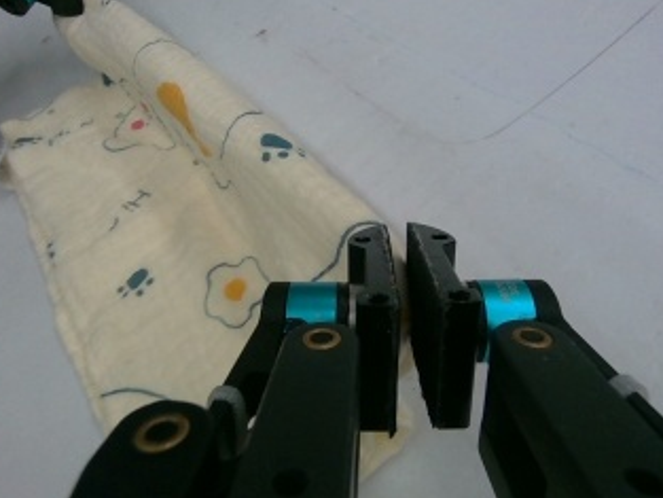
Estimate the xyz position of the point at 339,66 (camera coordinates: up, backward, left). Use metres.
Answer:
(0.092, -0.231, -0.005)

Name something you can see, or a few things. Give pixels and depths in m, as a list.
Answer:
- cloth (145,238): 0.210 m

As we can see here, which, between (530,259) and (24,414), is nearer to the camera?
(530,259)

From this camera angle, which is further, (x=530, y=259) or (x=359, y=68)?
(x=359, y=68)

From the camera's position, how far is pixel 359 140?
0.656 ft

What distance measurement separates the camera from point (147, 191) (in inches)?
8.89

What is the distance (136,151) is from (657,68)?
0.795 ft

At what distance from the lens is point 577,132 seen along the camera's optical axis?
0.558ft

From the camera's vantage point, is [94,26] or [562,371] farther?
[94,26]

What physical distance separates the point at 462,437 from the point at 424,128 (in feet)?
0.402

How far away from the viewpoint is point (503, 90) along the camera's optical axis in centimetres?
19.1

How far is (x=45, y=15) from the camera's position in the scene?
391mm

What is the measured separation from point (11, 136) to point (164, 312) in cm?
19.2

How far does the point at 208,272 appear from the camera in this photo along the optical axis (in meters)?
0.187

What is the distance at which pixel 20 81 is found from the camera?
339 mm

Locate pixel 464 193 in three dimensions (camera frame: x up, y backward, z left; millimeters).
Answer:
(21, -171, -50)

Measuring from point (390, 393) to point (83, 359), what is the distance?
0.501 ft

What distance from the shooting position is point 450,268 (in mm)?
88
